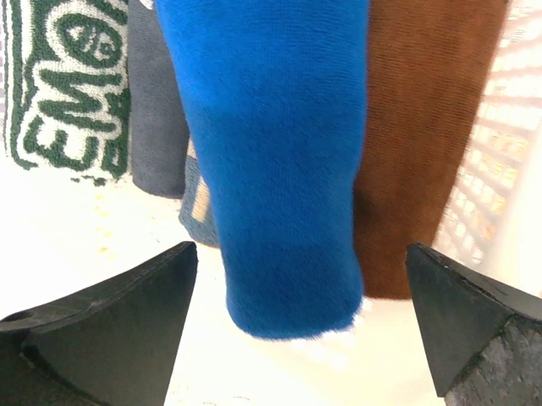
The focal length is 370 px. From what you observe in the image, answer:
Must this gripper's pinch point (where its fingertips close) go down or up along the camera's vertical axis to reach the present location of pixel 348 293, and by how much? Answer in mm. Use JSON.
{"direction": "down", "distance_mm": 22}

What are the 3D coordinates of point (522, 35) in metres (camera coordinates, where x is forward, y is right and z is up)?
(0.176, 0.128, 0.086)

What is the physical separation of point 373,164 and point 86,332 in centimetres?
13.1

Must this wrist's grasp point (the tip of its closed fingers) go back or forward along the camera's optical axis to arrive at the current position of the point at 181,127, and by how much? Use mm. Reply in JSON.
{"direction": "forward", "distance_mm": 68}

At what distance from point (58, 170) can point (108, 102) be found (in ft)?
0.173

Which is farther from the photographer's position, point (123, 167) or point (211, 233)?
point (123, 167)

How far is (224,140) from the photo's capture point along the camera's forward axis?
5.57 inches

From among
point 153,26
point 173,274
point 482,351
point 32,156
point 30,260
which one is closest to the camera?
point 482,351

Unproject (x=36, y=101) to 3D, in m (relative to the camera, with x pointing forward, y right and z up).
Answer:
(0.221, -0.133, 0.058)

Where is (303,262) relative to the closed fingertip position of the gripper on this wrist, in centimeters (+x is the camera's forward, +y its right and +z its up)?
(0.5, 0.2, -0.6)

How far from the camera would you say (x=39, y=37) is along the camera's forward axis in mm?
212

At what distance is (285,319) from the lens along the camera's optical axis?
162mm

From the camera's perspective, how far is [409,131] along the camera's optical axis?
0.522 ft

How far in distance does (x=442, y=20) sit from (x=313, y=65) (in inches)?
2.40

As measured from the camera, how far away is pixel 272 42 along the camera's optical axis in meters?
0.125

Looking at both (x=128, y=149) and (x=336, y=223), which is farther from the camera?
(x=128, y=149)

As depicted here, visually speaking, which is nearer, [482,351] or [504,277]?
[482,351]

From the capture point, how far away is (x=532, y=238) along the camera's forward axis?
19.5cm

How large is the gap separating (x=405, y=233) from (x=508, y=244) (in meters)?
0.076

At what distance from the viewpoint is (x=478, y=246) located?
0.687 ft

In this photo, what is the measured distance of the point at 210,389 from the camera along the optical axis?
1.185ft

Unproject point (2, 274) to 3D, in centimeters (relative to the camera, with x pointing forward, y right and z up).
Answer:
(36.1, -24.9, -6.7)

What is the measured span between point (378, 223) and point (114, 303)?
12.6 cm

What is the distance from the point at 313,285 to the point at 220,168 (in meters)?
0.063

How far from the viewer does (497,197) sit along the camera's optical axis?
0.199 meters

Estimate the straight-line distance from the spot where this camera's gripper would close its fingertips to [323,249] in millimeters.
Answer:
10

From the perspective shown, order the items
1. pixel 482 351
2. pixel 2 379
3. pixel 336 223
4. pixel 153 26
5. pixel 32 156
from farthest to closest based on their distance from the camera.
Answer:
1. pixel 32 156
2. pixel 153 26
3. pixel 336 223
4. pixel 482 351
5. pixel 2 379
